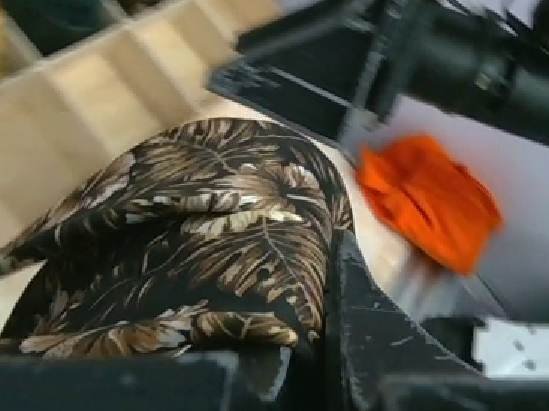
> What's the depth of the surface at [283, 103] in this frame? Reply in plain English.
In this image, the depth of the surface at [283, 103] is roughly 33.5 cm.
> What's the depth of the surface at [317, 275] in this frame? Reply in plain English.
In this image, the depth of the surface at [317, 275] is roughly 10.0 cm.
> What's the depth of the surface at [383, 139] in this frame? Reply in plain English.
In this image, the depth of the surface at [383, 139] is roughly 85.6 cm.
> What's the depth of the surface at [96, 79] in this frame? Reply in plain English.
In this image, the depth of the surface at [96, 79] is roughly 61.9 cm.
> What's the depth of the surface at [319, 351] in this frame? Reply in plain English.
In this image, the depth of the surface at [319, 351] is roughly 8.8 cm.
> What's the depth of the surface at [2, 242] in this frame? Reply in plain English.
In this image, the depth of the surface at [2, 242] is roughly 48.0 cm.
